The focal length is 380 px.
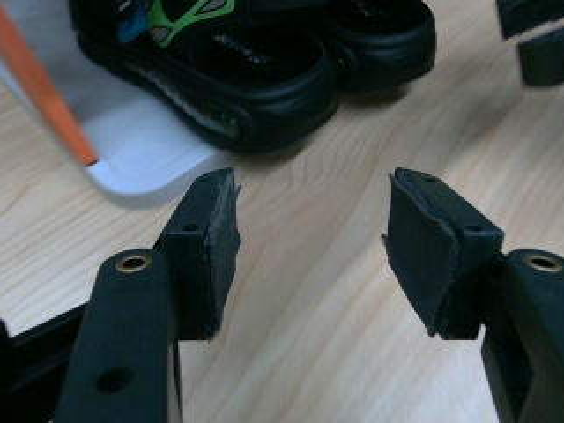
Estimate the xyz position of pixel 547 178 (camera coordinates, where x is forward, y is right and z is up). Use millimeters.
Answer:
(204, 144, 18)

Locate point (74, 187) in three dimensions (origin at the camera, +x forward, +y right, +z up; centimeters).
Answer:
(18.0, -9.7, 1.1)

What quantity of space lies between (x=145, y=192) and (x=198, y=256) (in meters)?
0.101

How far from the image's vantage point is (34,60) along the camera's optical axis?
0.151 m

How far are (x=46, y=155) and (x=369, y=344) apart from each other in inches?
6.85

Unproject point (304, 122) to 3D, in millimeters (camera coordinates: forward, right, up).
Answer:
(168, 10, 39)

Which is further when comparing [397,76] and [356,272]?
[397,76]

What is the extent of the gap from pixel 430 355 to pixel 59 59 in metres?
0.241

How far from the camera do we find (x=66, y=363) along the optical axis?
6.6cm

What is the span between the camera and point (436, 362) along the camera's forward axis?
0.146 metres

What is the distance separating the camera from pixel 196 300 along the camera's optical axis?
0.269 feet

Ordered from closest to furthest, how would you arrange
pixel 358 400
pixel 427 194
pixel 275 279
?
pixel 427 194, pixel 358 400, pixel 275 279

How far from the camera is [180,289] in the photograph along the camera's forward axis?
0.081 meters

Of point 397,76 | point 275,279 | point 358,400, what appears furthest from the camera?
point 397,76

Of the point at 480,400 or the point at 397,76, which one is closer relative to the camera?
the point at 480,400

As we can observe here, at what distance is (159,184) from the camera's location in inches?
6.76

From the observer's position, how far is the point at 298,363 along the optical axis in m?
0.143

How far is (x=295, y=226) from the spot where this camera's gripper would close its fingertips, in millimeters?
69

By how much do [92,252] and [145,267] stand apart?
0.103 metres

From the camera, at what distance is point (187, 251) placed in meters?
0.079

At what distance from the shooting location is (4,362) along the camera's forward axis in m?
0.059

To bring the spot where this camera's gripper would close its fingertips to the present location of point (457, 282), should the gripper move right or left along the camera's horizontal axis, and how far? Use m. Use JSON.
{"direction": "right", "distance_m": 0.030}

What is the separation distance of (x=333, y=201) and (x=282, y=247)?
3.6 cm

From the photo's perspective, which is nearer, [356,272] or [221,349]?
[221,349]

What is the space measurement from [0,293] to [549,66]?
0.241 metres

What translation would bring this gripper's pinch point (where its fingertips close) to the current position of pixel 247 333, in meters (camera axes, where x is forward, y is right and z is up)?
(0.040, -0.019, -0.052)

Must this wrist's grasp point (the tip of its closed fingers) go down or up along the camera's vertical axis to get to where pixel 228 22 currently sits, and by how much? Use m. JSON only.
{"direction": "up", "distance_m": 0.079}
